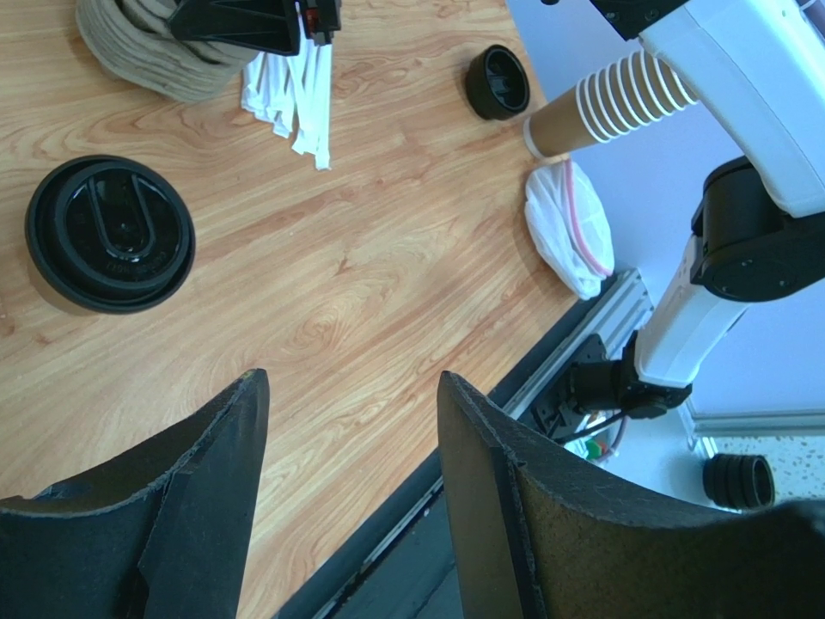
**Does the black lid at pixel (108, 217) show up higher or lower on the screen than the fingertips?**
Higher.

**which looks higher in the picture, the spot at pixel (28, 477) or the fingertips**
The fingertips.

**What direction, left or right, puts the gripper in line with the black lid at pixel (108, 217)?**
Left.

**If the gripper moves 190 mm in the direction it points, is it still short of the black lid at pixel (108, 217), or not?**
No.

